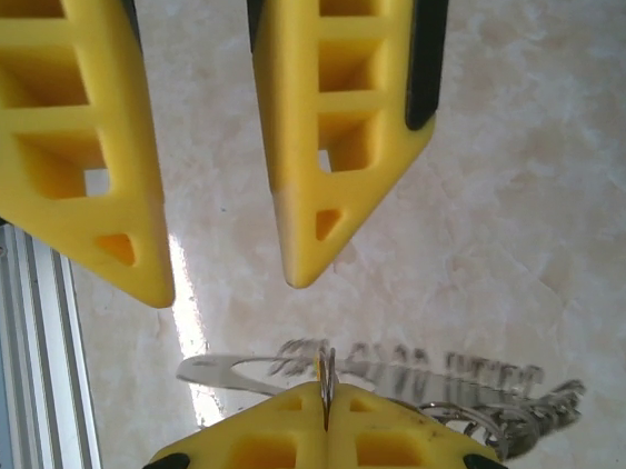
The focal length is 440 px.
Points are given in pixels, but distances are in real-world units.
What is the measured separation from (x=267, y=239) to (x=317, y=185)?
367mm

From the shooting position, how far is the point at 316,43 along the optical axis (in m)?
0.066

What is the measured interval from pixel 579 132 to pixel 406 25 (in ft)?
1.387

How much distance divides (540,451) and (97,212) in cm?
40.4

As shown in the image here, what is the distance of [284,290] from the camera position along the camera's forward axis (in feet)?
1.384

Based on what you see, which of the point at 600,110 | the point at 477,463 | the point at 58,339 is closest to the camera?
the point at 477,463

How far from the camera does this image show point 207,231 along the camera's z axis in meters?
0.451

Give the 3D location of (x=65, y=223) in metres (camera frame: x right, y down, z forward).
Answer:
(-0.037, -0.002, 0.067)

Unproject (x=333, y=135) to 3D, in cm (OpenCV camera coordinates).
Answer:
(0.4, -1.9, 8.6)

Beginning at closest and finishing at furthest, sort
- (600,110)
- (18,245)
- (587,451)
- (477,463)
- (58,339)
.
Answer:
(477,463) < (587,451) < (600,110) < (58,339) < (18,245)

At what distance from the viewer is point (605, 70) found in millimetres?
420

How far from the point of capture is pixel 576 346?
1.199ft

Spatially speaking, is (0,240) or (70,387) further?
(0,240)

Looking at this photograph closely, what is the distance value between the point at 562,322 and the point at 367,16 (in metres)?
0.382

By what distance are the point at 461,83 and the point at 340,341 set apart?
0.936 ft

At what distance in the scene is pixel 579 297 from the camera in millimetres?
375

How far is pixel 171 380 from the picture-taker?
42.0cm

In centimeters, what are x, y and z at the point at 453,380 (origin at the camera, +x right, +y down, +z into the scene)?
(12.3, 12.8, 37.7)

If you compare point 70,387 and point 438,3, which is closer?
point 438,3

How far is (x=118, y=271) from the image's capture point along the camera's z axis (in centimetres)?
7.2

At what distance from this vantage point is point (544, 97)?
0.424 m

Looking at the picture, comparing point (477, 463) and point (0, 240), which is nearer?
point (477, 463)

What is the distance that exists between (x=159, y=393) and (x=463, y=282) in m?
0.305
